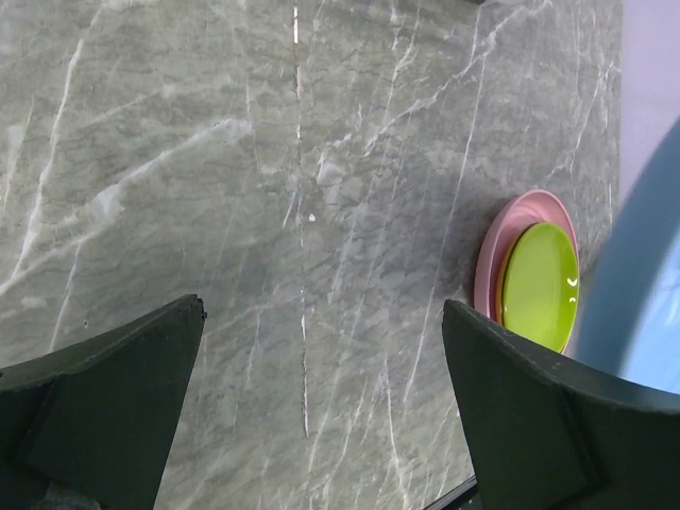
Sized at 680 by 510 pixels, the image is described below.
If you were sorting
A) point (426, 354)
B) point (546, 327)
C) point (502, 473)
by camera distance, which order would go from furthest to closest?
point (546, 327), point (426, 354), point (502, 473)

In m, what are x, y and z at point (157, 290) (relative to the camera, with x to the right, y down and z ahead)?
(-0.095, 0.017, 0.217)

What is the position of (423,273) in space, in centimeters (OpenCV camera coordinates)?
(7.2, 1.3, 35.1)

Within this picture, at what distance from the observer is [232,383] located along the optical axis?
246 millimetres

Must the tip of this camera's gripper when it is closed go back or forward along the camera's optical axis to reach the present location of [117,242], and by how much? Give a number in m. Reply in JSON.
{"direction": "forward", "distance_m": 0.055}

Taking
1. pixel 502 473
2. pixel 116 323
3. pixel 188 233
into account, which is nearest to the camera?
pixel 502 473

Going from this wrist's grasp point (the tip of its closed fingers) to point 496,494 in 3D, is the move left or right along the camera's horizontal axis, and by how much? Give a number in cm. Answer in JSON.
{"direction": "right", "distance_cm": 4.4}

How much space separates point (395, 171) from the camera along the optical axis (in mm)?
326

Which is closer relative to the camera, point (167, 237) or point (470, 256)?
point (167, 237)

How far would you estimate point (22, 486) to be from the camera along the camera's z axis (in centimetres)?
6.9

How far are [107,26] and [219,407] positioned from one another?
20.8 centimetres

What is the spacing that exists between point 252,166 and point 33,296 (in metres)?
0.13

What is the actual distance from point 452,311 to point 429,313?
22.8 centimetres

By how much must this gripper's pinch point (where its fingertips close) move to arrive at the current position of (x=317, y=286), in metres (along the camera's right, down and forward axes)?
(-0.009, 0.002, 0.133)

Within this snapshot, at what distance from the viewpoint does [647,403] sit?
60 millimetres

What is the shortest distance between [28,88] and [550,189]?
1.645 ft

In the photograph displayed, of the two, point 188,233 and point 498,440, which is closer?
point 498,440

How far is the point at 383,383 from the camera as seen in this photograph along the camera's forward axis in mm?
326

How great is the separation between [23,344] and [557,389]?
8.26 inches

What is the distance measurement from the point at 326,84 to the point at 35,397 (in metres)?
0.26

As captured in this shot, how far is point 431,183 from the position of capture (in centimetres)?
35.4

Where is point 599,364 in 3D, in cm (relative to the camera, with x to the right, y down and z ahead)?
(7.7, 3.2, 12.2)

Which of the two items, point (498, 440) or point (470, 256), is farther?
point (470, 256)

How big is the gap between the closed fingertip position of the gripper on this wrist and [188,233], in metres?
0.11

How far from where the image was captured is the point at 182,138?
0.22 meters

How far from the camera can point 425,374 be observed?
1.175ft

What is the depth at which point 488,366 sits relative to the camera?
0.10m
